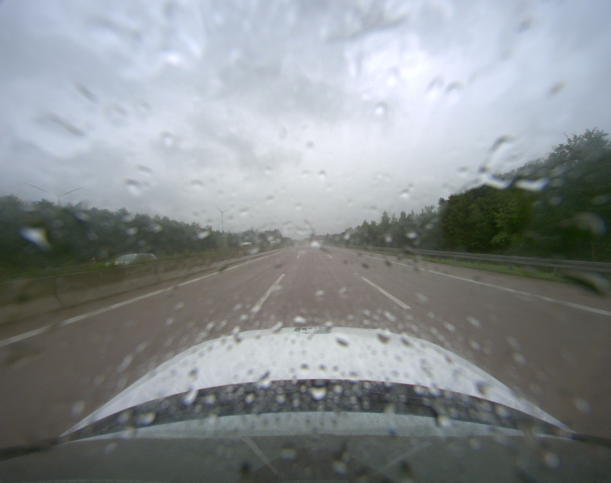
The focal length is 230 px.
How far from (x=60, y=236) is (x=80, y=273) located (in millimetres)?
62067

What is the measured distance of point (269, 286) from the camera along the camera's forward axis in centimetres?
801

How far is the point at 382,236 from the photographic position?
72007 mm

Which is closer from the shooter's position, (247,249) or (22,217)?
(247,249)

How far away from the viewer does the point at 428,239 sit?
4634 centimetres

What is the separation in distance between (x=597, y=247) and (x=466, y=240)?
47.4 feet

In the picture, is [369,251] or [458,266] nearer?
[458,266]

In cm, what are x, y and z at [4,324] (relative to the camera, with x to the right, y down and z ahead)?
(-589, 160, 441)

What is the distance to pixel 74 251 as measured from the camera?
2073 inches

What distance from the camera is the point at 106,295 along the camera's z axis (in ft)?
21.5

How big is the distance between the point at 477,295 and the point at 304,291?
4.85 m

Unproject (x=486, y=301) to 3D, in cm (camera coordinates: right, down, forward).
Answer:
(436, 151, 565)

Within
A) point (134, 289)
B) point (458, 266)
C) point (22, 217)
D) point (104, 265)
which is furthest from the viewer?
point (22, 217)

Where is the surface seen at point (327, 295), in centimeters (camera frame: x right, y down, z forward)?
(50, 156, 653)

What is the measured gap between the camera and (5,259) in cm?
3919

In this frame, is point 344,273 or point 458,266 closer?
point 344,273

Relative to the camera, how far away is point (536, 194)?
2113 cm

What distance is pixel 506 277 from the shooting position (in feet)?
30.2

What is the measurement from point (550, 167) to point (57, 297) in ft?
108

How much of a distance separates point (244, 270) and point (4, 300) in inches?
335

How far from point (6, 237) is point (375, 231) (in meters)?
81.5

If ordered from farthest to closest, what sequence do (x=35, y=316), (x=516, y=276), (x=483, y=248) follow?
(x=483, y=248)
(x=516, y=276)
(x=35, y=316)

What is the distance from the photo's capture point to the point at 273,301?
599 cm
